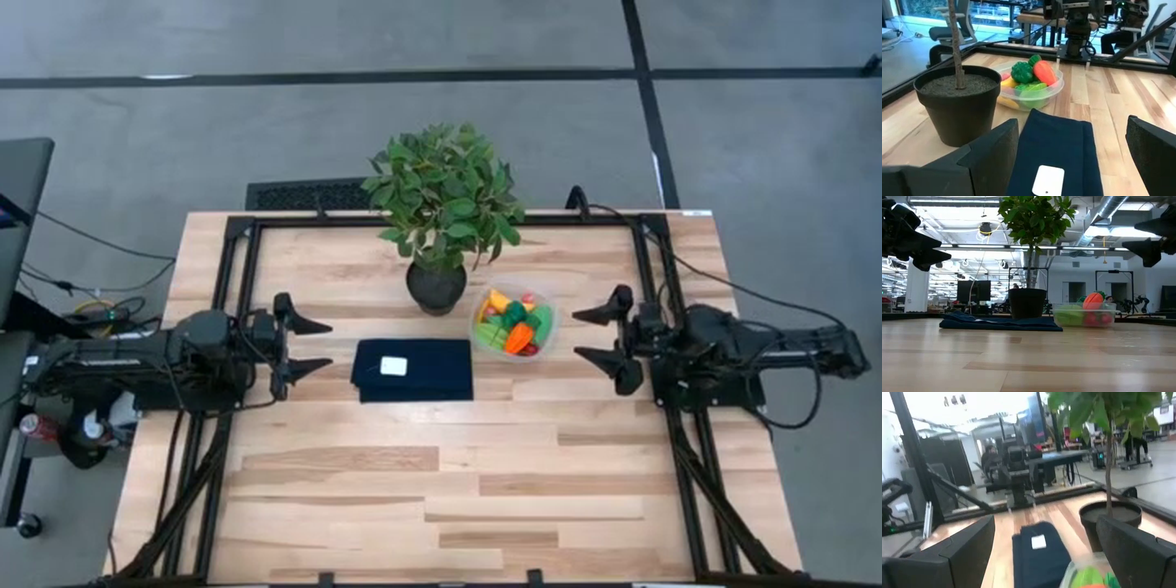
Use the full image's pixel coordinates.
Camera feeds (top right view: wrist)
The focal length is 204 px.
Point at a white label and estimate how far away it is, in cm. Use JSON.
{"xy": [1049, 181], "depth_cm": 26.0}
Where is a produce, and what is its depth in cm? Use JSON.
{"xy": [1033, 76], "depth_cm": 45.4}
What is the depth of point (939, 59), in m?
0.658
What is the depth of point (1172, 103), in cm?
51.9
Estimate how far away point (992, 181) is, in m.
0.073
